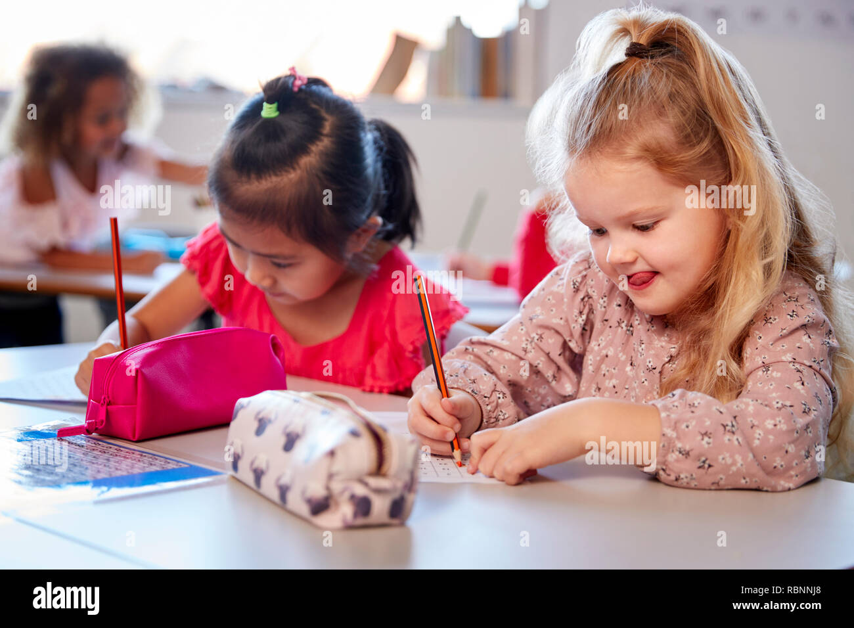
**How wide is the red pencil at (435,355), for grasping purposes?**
0.6 cm

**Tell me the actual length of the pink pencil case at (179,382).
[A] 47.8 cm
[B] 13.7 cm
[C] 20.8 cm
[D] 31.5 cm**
C

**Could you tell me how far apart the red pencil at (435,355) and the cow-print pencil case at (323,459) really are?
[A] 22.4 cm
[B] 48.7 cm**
A

